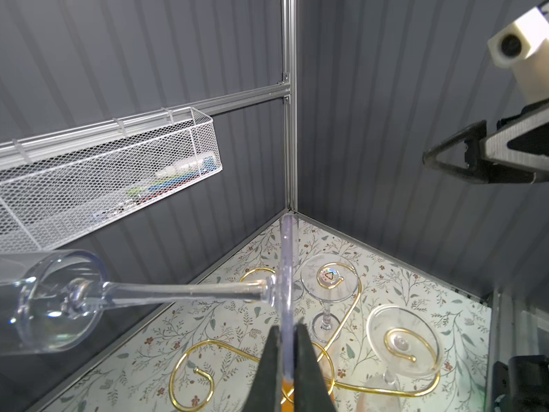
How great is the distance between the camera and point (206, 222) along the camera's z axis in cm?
73.0

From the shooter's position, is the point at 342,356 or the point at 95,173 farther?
the point at 342,356

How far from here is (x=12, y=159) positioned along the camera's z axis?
1.211 ft

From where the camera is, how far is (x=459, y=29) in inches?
18.13

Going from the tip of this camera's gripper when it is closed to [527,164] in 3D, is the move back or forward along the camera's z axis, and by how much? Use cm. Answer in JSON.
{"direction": "forward", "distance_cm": 7.1}

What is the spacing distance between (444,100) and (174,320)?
85.6cm

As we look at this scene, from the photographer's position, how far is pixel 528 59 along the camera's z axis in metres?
0.194

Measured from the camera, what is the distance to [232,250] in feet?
2.760

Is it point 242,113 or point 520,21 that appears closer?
point 520,21

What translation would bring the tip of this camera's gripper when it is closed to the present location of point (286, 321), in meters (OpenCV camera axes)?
(0.000, -0.010, -0.005)

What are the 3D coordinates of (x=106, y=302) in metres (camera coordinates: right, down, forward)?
(-0.082, 0.044, 0.117)

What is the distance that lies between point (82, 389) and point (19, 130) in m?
0.504

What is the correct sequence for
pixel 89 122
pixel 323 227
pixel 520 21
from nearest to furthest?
pixel 520 21 < pixel 89 122 < pixel 323 227

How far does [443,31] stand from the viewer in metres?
0.478

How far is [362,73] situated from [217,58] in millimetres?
386

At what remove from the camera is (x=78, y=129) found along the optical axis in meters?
0.422

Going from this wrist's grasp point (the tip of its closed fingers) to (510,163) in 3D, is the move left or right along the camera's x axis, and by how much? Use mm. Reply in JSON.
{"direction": "right", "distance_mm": 180}

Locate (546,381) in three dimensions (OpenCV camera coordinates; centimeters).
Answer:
(42.8, 25.7, 33.7)

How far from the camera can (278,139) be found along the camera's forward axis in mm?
855

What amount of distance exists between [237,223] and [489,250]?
2.477 feet

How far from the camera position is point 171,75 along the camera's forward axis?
51.6cm

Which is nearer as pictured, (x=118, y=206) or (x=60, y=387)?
(x=118, y=206)

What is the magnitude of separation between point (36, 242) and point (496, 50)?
58.4 centimetres

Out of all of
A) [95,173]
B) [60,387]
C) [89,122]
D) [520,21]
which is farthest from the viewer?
[60,387]

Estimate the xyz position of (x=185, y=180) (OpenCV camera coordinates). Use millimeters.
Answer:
(-183, -49, 489)

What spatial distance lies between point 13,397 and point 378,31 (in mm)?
1103

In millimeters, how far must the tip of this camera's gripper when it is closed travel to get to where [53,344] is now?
101
